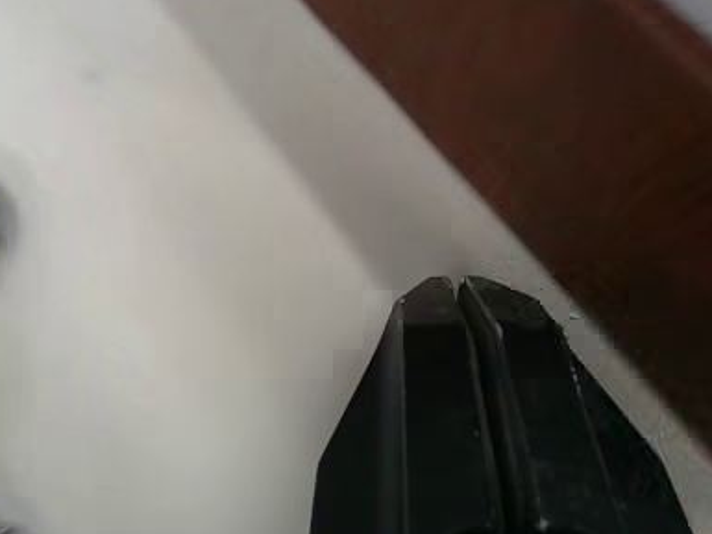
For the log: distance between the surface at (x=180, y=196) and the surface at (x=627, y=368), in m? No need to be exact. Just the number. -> 0.07
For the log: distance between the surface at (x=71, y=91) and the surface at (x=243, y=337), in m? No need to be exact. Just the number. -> 0.05
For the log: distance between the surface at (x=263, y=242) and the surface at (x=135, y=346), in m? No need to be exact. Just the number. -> 0.02
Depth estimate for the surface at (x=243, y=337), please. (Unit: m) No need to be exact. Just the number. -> 0.10
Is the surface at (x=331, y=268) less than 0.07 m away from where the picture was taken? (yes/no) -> no
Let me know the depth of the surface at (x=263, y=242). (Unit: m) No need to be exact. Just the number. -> 0.11
